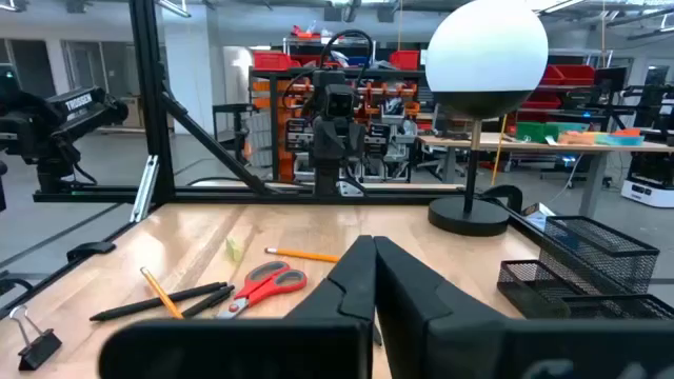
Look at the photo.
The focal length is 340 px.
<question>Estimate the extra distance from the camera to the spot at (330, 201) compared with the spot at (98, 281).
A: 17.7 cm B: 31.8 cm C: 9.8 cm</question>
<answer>B</answer>
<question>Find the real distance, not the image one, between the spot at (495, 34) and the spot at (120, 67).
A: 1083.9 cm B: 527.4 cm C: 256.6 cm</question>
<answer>B</answer>
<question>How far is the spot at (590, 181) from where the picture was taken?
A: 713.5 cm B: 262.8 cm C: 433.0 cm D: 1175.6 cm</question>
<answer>B</answer>
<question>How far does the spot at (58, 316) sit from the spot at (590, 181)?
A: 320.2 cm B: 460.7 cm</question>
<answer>A</answer>
